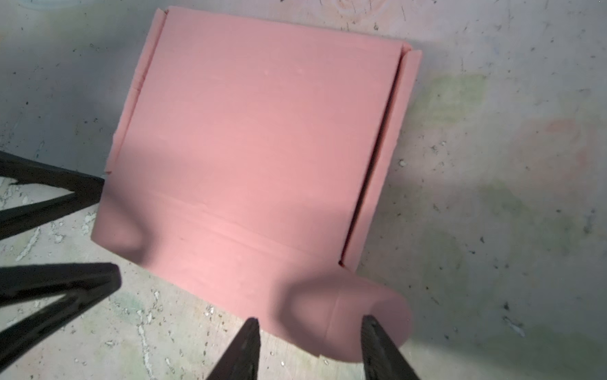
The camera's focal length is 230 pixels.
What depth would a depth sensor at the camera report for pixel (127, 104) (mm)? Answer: 144 millimetres.
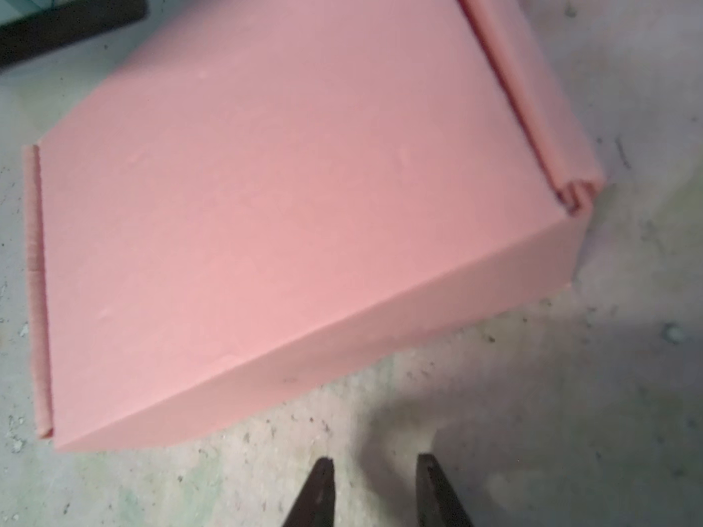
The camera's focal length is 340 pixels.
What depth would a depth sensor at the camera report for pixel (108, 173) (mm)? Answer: 112 millimetres.
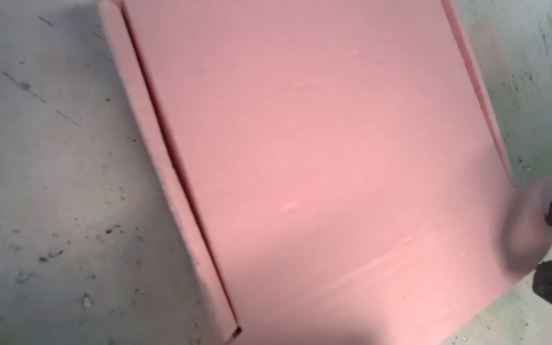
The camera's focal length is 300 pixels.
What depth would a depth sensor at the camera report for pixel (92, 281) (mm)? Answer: 117 millimetres.
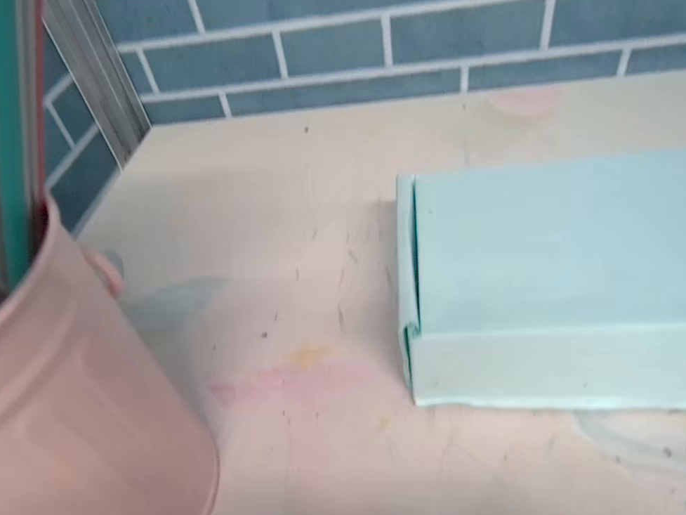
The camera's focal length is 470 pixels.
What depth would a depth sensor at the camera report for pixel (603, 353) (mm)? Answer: 170 millimetres.
